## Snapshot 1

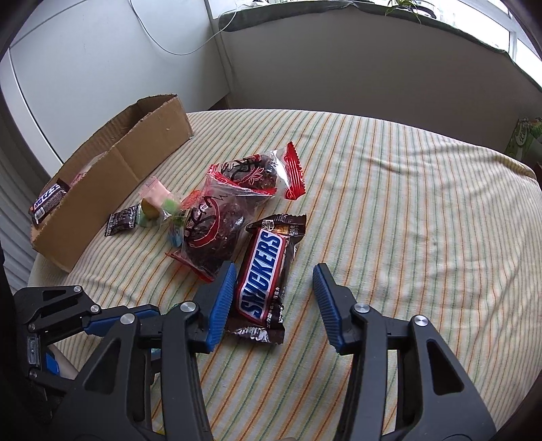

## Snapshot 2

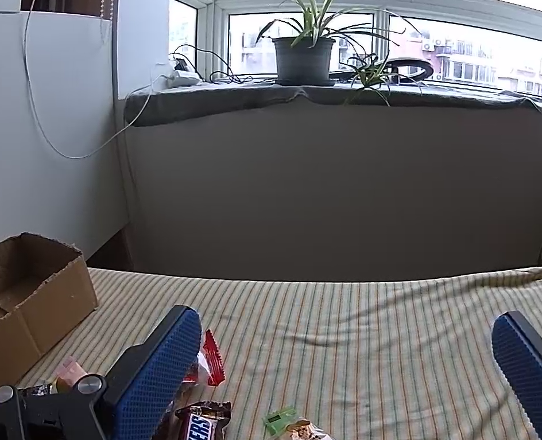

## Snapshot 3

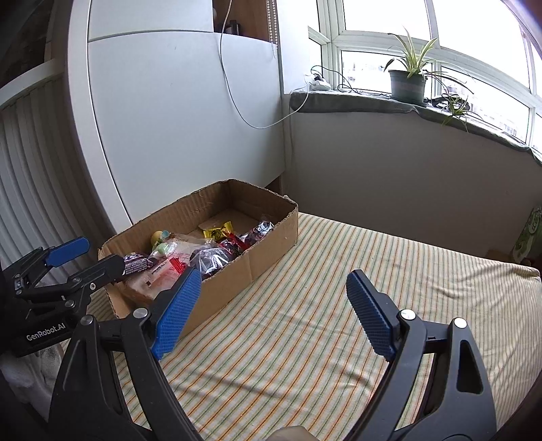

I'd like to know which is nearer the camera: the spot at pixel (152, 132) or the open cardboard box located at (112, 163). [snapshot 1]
open cardboard box located at (112, 163)
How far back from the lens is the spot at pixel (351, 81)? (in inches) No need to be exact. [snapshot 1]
20
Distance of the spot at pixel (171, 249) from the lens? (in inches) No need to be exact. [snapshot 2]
36
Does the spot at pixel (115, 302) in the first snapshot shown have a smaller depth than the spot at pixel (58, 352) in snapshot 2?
yes
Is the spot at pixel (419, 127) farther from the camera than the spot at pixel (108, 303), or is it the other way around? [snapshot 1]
spot at pixel (419, 127)
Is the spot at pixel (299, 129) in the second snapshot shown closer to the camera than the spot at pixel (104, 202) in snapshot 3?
no
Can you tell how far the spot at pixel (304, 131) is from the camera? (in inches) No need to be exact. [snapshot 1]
9
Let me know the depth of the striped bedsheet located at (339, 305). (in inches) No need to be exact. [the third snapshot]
9
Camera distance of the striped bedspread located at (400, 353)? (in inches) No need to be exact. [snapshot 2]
11
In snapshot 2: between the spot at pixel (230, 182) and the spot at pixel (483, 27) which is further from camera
spot at pixel (483, 27)
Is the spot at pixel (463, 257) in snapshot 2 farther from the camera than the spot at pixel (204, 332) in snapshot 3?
yes
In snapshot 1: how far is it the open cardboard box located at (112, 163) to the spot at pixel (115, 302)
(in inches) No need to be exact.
6
